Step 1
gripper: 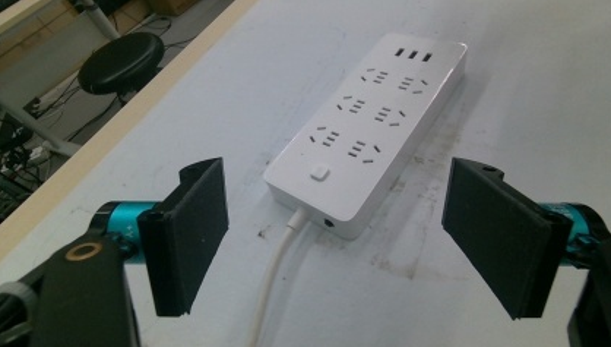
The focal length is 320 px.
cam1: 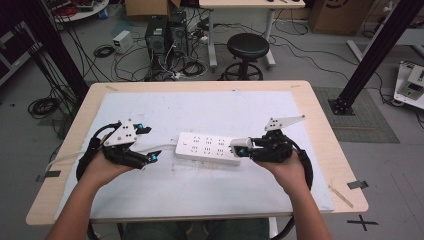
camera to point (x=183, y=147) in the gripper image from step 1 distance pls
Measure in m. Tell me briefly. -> 0.352 m from the camera.
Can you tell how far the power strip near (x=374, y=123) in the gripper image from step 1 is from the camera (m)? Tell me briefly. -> Around 0.264 m.
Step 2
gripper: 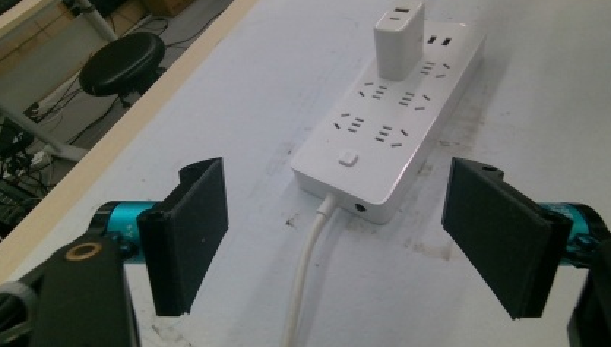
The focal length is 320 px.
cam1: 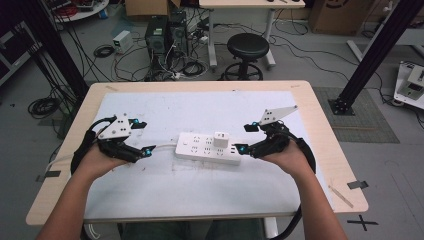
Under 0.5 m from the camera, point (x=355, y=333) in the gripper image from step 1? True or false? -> True.
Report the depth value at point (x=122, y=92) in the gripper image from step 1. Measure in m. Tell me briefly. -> Somewhere near 1.145 m.
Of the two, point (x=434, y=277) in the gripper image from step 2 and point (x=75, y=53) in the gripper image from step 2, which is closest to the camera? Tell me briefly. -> Point (x=434, y=277) in the gripper image from step 2, I think.
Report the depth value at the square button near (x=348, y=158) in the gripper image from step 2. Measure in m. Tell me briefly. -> It's 0.243 m away.
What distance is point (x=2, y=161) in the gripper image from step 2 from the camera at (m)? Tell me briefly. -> Approximately 1.543 m.
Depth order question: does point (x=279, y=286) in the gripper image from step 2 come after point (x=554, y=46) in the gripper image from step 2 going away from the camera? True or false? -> False.
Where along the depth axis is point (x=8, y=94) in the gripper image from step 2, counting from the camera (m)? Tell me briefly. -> About 1.419 m from the camera.
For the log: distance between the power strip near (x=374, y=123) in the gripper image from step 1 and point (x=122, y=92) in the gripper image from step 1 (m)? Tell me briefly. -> Close to 1.165 m.
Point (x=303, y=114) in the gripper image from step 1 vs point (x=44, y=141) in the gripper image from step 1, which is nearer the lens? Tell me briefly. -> That would be point (x=303, y=114) in the gripper image from step 1.
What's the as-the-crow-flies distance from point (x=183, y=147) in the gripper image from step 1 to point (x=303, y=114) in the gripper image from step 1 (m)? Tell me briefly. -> Looks like 0.138 m.
